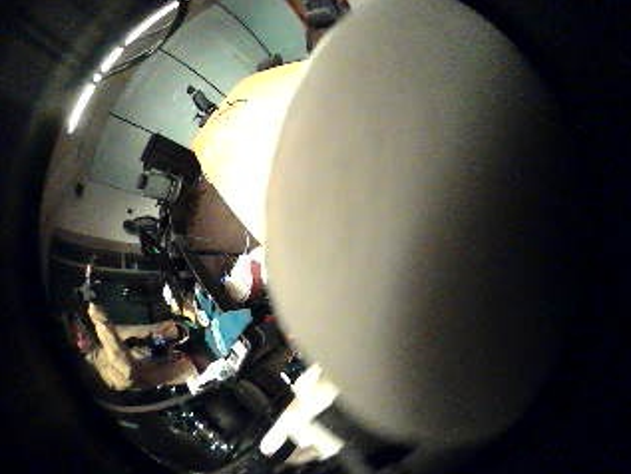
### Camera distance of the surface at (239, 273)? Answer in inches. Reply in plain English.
The z-distance from the camera to the surface at (239, 273) is 48.0 inches.

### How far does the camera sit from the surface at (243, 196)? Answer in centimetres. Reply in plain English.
The z-distance from the camera to the surface at (243, 196) is 72.4 centimetres.

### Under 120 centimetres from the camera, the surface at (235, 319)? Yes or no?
Yes

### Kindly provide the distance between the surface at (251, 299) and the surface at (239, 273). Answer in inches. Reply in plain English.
A straight line from the surface at (251, 299) to the surface at (239, 273) would be 9.9 inches long.

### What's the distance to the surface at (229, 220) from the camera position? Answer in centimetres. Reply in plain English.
Measured from the camera, the surface at (229, 220) is 200.2 centimetres away.

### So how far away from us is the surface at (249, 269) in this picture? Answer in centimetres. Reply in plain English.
The depth of the surface at (249, 269) is 117.5 centimetres.

